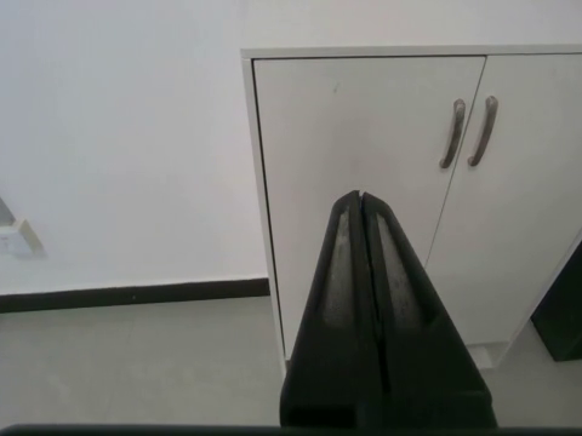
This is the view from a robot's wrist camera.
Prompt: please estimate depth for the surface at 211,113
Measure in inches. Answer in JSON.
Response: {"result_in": 26.8}

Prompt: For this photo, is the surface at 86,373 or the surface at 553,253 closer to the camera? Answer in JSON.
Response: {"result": "surface at 553,253"}

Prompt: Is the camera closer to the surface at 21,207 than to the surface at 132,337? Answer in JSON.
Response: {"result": true}

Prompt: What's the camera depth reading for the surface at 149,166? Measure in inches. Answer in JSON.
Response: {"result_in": 29.5}

